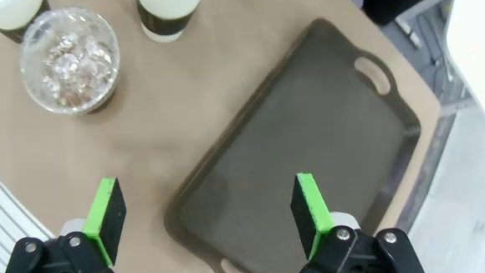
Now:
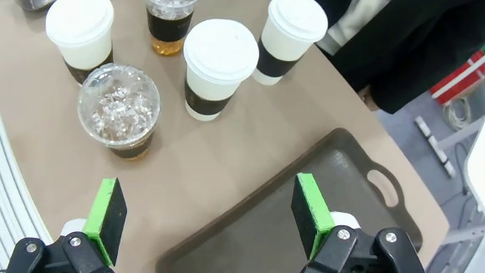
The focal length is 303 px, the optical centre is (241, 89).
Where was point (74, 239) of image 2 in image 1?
on the gripper
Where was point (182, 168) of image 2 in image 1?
[159, 102]
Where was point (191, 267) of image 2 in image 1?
[199, 208]
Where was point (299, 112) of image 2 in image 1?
[271, 8]
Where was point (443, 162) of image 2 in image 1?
[408, 34]
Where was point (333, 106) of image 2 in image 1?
out of view
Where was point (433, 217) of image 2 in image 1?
[425, 98]
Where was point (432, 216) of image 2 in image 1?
[424, 98]
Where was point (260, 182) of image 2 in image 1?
[247, 95]
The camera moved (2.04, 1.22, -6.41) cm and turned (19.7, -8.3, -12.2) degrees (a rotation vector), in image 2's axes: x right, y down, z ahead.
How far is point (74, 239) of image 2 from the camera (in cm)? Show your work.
In image 1: it moves with the camera, so can't triangulate
Depth ≈ 7.6 cm
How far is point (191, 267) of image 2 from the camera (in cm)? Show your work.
In image 1: (199, 208)
Lens distortion: too large to triangulate
Depth ≈ 36.5 cm
